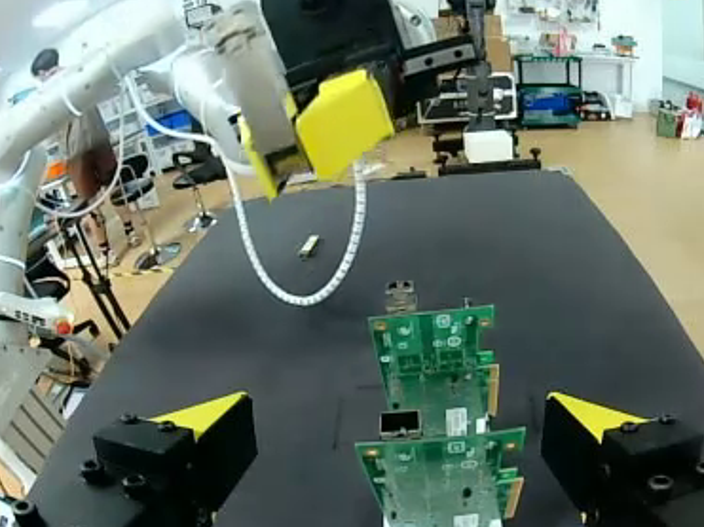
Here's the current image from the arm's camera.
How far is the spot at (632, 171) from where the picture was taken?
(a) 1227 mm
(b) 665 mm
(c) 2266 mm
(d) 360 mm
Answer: (c) 2266 mm
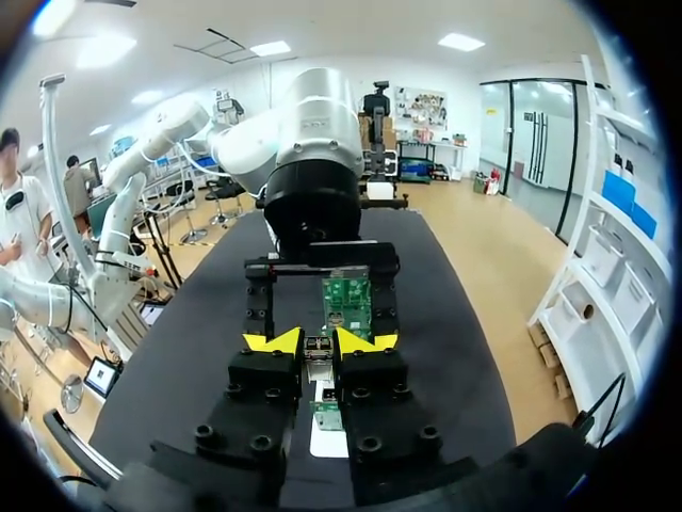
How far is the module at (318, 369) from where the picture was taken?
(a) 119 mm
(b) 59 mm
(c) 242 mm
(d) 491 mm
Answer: (a) 119 mm
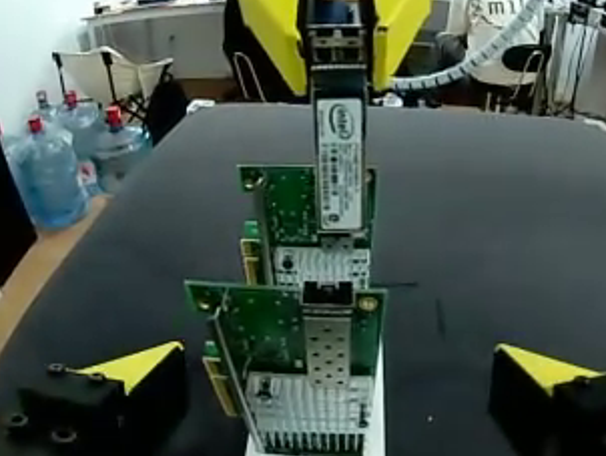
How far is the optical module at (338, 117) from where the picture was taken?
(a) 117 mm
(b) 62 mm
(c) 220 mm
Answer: (a) 117 mm
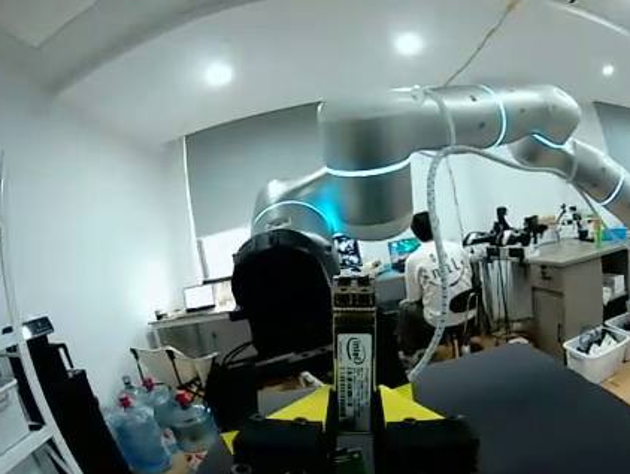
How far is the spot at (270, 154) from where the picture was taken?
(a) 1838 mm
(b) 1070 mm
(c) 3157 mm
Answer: (c) 3157 mm
